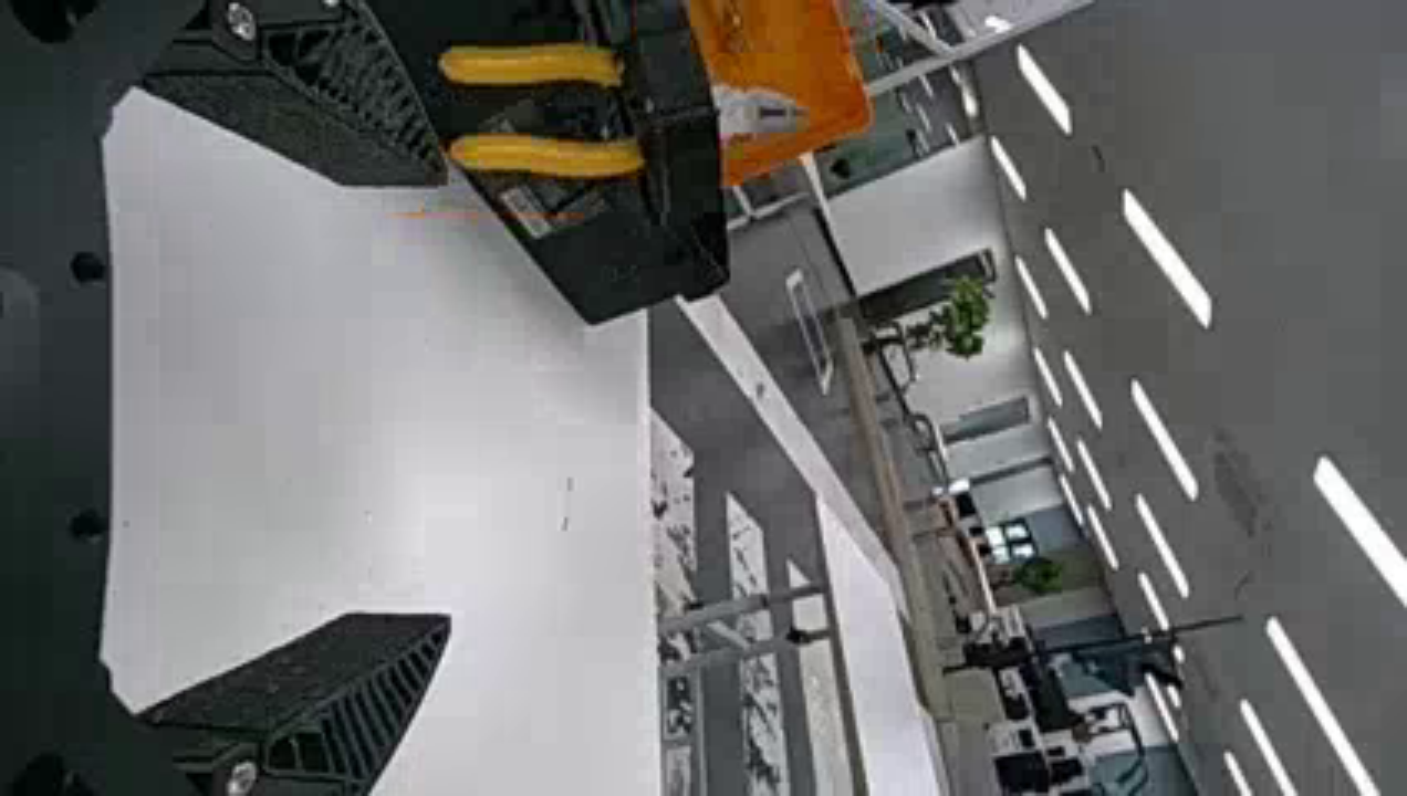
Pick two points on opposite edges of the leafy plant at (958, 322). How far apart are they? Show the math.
Actual size: about 98.4 cm
Edge pixels: (933, 351), (987, 292)
Apparent size = sqrt((987 - 933)^2 + (351 - 292)^2) = 80 px
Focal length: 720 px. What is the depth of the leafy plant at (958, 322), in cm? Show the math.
Depth = focal length * actual size / apparent size = 720 * 98.4 / 80 = 885.6 cm
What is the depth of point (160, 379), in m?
0.308
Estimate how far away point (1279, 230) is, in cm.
368.1
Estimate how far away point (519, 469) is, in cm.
52.8
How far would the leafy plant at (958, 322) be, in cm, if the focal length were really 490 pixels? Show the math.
Depth = focal length * actual size / apparent size = 490 * 98.4 / 80 = 602.7 cm
